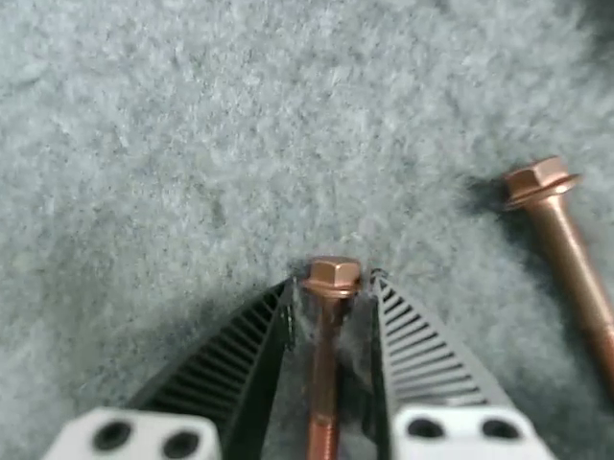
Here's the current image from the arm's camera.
Give me the range from the camera to the bolt at [325, 335]. Reply in plain English.
Maybe 127 mm.
what is distance of the spot at pixel [599, 363] to the camera
Reply in plain English.
It's 116 mm away.
What depth would a depth sensor at the camera report for the spot at pixel [573, 30]? Reply in plain English.
Around 122 mm.
Tell me the distance from the viewpoint to the spot at pixel [319, 169]. Reply in plain English.
Estimated at 134 mm.
Straight-line distance, the worktop at [145, 115] to the spot at pixel [344, 260]? Reply in plain English.
That's roughly 84 mm.
